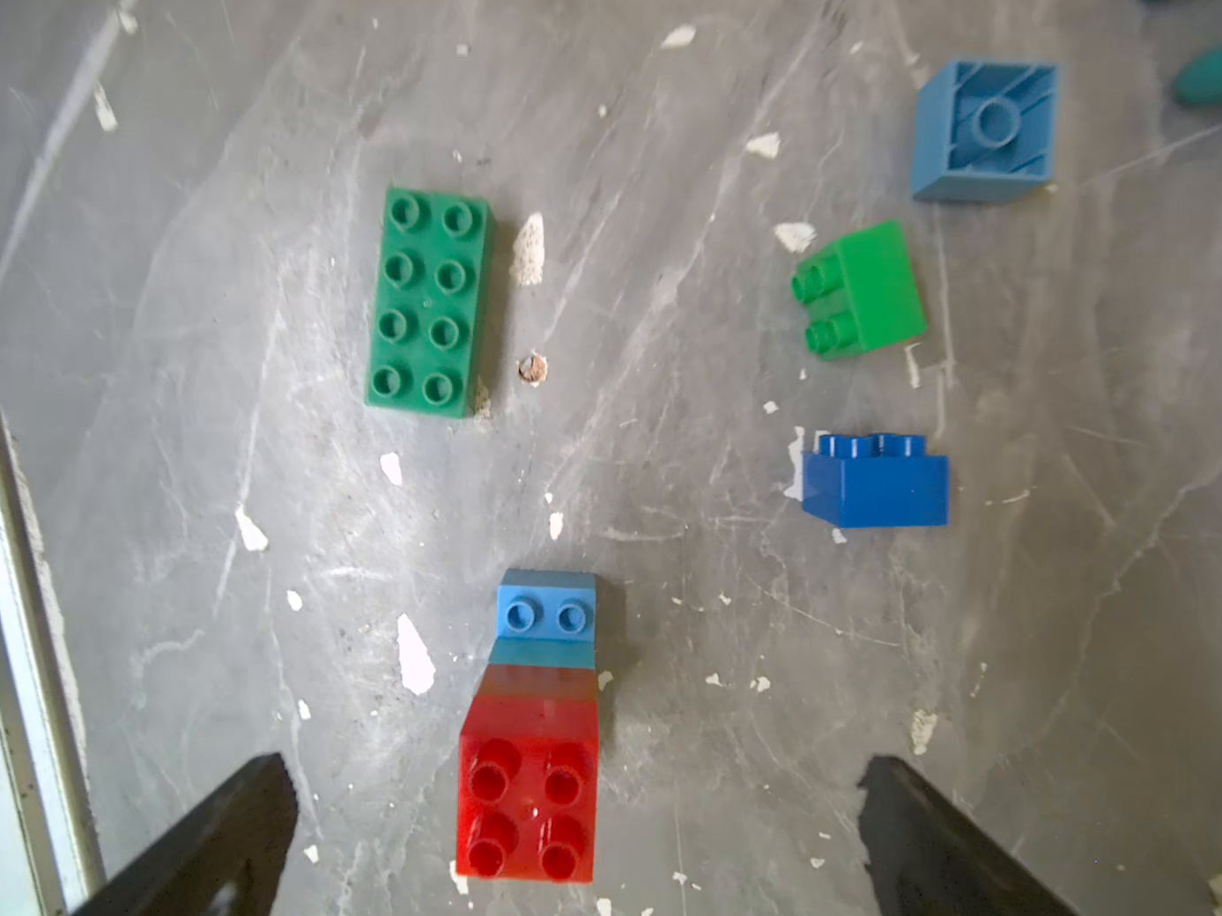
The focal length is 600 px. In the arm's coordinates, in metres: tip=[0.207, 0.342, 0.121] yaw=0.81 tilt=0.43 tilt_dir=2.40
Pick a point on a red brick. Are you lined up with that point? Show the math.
Red brick: pixel (527, 807)
Going straight down, the gripper lands at: (566, 618)
Offset right in the image ≈ -0.008 m
Offset up in the image ≈ -0.025 m
Image right, in the arm's axes = (cos(yaw), sin(yaw)) = (cos(0.81), sin(0.81)) = (0.689, 0.724)
Image up, in the arm's axes = (-sin(yaw), cos(yaw)) = (-0.724, 0.689)
Move = offset right × image right + offset up × image up = -0.008 × (0.689, 0.724) + (-0.025) × (-0.724, 0.689) = (0.013, -0.023) m
Target = tip + move = (0.207, 0.342) + (0.013, -0.023) = (0.220, 0.319) m
Distance to move = √(0.013² + (-0.023)²) = 0.026 m
Lined up (within 0.02 m)? 0.026 ≥ 0.02, so no
